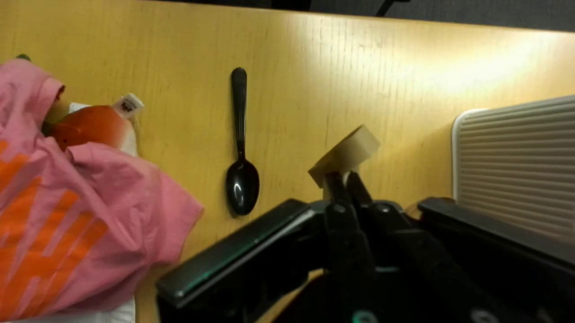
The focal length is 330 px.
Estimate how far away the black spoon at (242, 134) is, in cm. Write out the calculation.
Real span ≈ 15.7 cm
Edge pixels: (242, 68), (242, 215)
Span in pixels = 215 − 68 = 147 px
Depth = focal length × real span / span in pixels = 330 × 15.7 / 147 = 35.2 cm
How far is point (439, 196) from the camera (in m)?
0.360
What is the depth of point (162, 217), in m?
0.335
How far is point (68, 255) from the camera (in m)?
0.286
